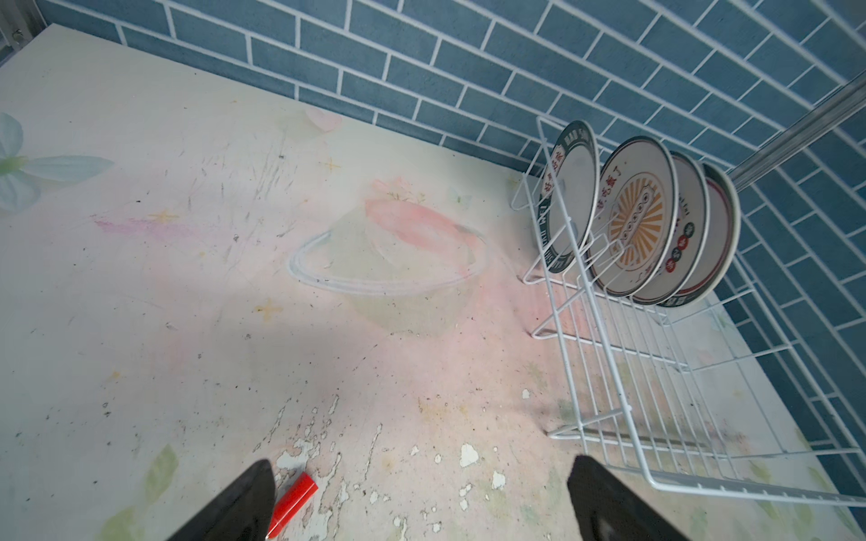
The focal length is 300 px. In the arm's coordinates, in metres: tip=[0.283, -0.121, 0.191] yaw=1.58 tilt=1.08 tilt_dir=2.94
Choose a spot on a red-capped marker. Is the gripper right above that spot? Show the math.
Red-capped marker: pixel (296, 496)
Spot straight below the gripper: (332, 496)
Offset right in the picture ≈ -0.027 m
Offset up in the picture ≈ -0.001 m
Picture right, in the arm's axes = (cos(yaw), sin(yaw)) = (cos(1.58), sin(1.58)) = (-0.009, 1.000)
Picture up, in the arm's axes = (-sin(yaw), cos(yaw)) = (-1.000, -0.009)
Move = offset right · picture right + offset up · picture up = -0.027 · (-0.009, 1.000) + (-0.001) · (-1.000, -0.009) = (0.001, -0.027) m
New position = tip + move = (0.283, -0.121) + (0.001, -0.027) = (0.284, -0.148) m
Length of the move = √(0.001² + (-0.027)²) = 0.027 m
Lined up (within 0.02 m)? 0.027 ≥ 0.02, so no
